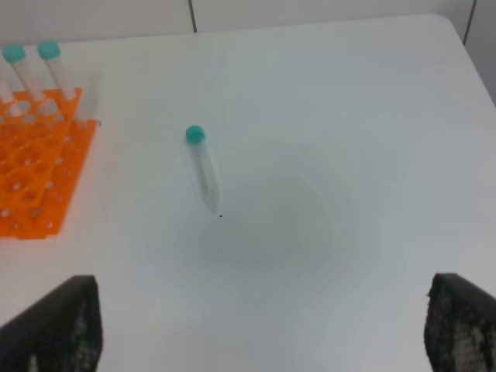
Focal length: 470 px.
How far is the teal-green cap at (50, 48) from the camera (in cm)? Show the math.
Physical span ≈ 2.0 cm
Opposite edges: (38, 52), (58, 47)
Span in pixels = √((58 − 38)² + (52 − 47)²) = 21 px
Distance from the camera = focal length × physical span ÷ span in pixels = 470 × 2.0 ÷ 21 = 44.8 cm
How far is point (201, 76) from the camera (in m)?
0.614
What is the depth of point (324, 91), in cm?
57.9
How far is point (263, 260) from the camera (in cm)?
42.8
